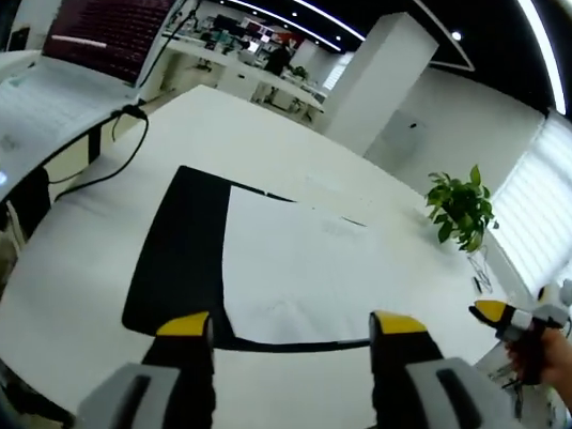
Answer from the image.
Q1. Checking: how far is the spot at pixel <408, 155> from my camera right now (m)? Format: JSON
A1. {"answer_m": 3.013}

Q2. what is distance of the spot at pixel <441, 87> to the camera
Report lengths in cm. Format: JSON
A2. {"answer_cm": 262.6}

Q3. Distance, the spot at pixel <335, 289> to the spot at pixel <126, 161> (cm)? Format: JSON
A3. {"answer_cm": 43.5}

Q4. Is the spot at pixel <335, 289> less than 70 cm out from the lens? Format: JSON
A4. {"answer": true}

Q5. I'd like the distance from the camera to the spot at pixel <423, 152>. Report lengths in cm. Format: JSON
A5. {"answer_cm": 276.0}

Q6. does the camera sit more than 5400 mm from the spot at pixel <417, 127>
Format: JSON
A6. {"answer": false}

